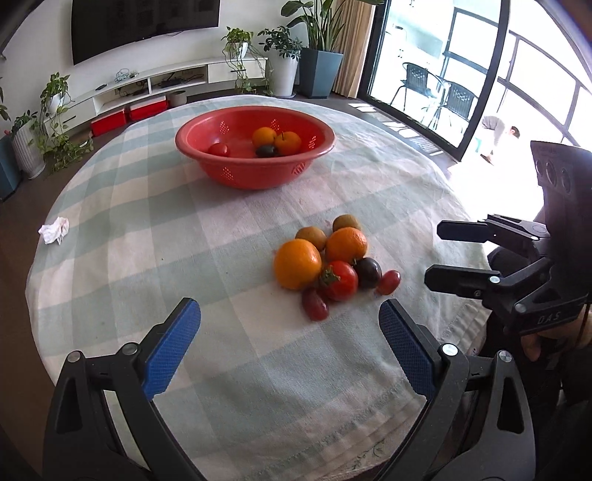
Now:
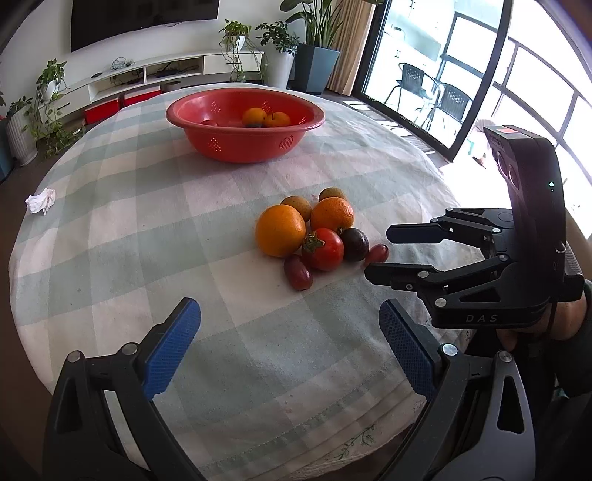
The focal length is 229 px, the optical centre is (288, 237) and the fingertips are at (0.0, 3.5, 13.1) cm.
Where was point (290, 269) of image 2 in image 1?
[308, 301]
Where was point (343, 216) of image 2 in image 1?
[357, 248]
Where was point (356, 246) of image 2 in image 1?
[369, 275]
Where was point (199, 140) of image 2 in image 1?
[211, 170]
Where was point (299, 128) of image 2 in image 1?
[312, 155]
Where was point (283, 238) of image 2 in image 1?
[301, 273]
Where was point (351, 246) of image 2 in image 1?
[365, 276]
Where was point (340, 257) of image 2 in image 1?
[354, 288]
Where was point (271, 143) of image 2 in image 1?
[284, 171]
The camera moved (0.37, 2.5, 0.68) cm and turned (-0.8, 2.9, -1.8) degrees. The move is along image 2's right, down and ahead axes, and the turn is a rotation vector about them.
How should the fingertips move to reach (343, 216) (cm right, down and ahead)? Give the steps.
In image 1: (357, 248)
Lens distortion: small
With the camera's turn undone = (357, 248) rotated by (0.8, -2.9, 1.8) degrees = (344, 247)
Disparity in y = 247 - 216 = 31 px
Pixels from centre = 247 - 237 = 10 px
Depth = (focal length * move down - pixels from centre * move ahead) / disparity = (229 * 2.5 - 10 * 0.68) / 31 = (572.5 - 6.8) / 31 = 565.7 / 31 = 18.2 cm
Right of the camera = (x - centre x) * depth / focal length = (343 - 288) * 18.2 / 229 = 4.4 cm
Down from the camera = (y - centre y) * depth / focal length = (216 - 237) * 18.2 / 229 = -1.7 cm
Offset = (right, down, depth) - fingertips = (4.4, -1.7, 18.2) - (0.0, 3.5, 13.1) = (4.4, -5.2, 5.1) cm
Between the fingers? no
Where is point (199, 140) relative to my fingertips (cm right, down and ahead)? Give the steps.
In image 1: (211, 170)
Lens distortion: too large to triangulate
Depth by eye: about 21.6 cm
Right of the camera: about -9.5 cm
Down from the camera: about -10.4 cm
Offset = (right, down, depth) - fingertips = (-9.5, -10.4, 21.6) - (0.0, 3.5, 13.1) = (-9.5, -13.9, 8.5) cm
Between the fingers? no
